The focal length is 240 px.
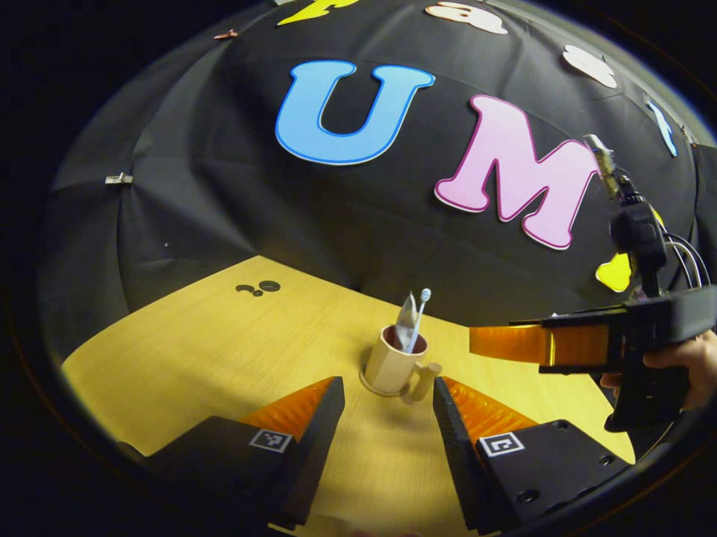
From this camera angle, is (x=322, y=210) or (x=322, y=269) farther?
(x=322, y=269)

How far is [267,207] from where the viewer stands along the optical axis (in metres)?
0.58

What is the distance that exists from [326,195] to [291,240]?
0.18m

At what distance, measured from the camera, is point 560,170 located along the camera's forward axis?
34.2 centimetres

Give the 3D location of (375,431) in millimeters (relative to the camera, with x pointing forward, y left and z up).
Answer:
(253, -13, -247)

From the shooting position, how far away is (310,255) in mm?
640

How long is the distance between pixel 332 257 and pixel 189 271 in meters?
0.48

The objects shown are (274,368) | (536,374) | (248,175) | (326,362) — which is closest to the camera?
(274,368)

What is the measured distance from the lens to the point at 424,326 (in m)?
0.57

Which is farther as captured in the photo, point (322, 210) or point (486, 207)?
point (322, 210)

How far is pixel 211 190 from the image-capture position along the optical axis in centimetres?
56.3

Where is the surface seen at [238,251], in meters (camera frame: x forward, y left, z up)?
(0.662, 0.366, 0.060)

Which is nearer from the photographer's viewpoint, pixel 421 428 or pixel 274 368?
pixel 421 428

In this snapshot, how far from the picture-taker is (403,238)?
52.5cm

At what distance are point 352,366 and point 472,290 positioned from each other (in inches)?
14.27

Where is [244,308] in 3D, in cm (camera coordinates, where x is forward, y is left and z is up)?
(44.6, 23.4, -9.1)

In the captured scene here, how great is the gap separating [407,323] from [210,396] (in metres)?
0.31

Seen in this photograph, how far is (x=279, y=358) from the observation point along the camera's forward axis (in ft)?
1.15

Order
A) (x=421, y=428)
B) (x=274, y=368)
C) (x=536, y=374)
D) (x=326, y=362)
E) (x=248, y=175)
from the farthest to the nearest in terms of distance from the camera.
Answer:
(x=248, y=175) > (x=536, y=374) > (x=326, y=362) > (x=274, y=368) > (x=421, y=428)

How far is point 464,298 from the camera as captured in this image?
56.7cm

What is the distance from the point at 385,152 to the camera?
441 mm

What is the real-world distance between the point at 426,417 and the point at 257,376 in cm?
26.1

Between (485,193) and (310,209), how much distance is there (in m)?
0.40
